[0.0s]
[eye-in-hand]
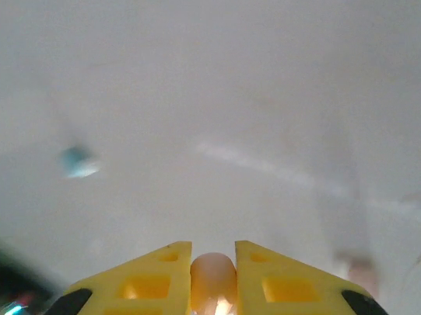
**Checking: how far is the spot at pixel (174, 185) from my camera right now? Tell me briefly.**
It's roughly 0.198 m from the lens.

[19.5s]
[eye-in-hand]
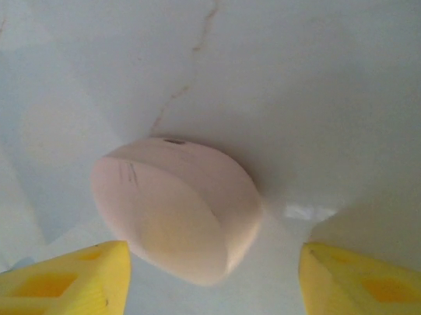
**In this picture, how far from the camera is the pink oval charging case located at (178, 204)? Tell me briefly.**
The camera is 0.079 m from the pink oval charging case located at (178, 204).

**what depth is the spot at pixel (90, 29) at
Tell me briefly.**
Somewhere near 0.109 m.

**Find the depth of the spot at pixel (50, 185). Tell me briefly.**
It's about 0.194 m away.

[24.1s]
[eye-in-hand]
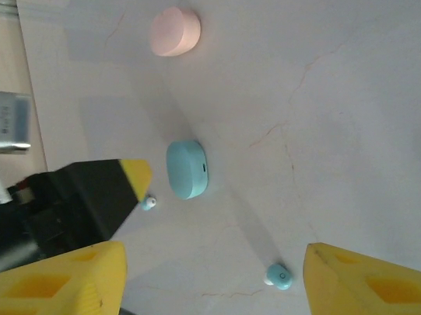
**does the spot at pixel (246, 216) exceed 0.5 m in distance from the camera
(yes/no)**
no

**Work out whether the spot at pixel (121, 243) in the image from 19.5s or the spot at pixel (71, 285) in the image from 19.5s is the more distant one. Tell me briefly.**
I think the spot at pixel (121, 243) in the image from 19.5s.

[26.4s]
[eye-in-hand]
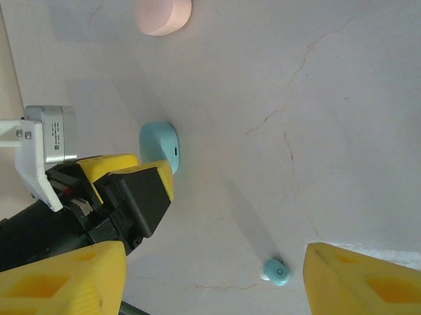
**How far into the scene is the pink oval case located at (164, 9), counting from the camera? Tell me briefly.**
Its depth is about 0.248 m.

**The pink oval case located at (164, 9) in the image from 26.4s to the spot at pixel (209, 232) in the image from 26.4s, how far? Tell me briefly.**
Close to 0.208 m.

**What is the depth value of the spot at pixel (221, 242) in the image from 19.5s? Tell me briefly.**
I'd say 0.078 m.

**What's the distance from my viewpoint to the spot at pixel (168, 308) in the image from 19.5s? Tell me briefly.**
Depth: 0.166 m.

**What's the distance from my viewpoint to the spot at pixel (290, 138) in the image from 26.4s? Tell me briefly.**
0.217 m, roughly.

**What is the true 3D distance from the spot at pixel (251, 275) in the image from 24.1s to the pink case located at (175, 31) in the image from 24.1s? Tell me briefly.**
Best guess: 0.238 m.

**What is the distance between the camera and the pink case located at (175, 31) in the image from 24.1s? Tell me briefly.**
Close to 0.275 m.

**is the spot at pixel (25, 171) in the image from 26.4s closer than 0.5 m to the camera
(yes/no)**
yes

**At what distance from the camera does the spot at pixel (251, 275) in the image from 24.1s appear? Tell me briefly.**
Roughly 0.288 m.

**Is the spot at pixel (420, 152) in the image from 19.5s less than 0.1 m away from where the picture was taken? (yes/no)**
yes

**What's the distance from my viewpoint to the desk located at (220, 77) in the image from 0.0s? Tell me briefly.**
Looks like 0.153 m.

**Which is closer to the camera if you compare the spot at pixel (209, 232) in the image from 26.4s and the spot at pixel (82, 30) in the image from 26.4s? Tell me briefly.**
The spot at pixel (209, 232) in the image from 26.4s.

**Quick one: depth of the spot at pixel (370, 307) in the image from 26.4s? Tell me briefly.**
Close to 0.059 m.

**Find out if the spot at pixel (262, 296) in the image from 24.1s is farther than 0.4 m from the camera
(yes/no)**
no

